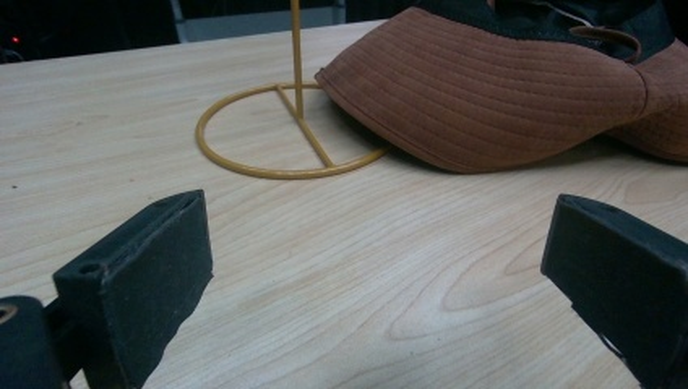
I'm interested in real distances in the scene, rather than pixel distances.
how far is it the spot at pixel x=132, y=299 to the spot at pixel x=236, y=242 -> About 12.2cm
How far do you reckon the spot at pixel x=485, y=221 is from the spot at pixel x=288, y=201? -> About 11.4cm
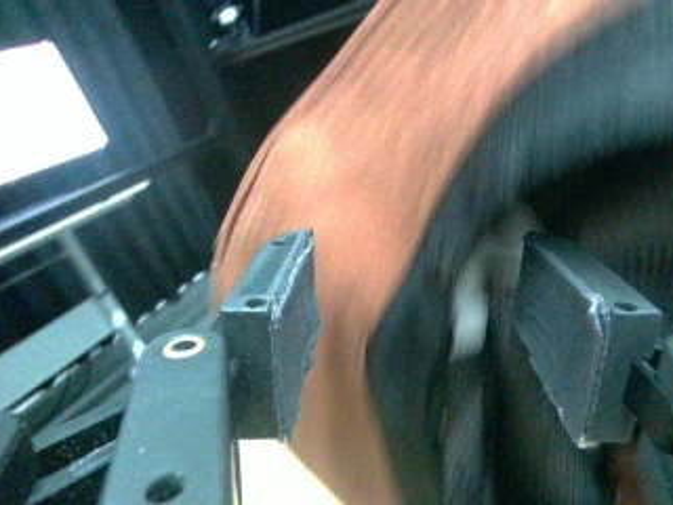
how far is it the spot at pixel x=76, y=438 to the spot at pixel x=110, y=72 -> About 215.3cm
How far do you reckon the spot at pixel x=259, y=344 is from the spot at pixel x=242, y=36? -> About 130.1cm
